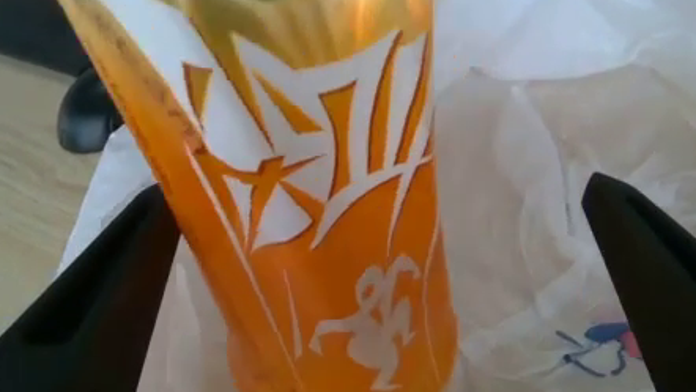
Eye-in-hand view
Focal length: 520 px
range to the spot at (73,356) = 7.3cm
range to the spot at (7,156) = 28.6cm
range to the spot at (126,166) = 25.2cm
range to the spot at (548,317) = 15.4cm
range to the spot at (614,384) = 13.9cm
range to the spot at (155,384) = 17.0cm
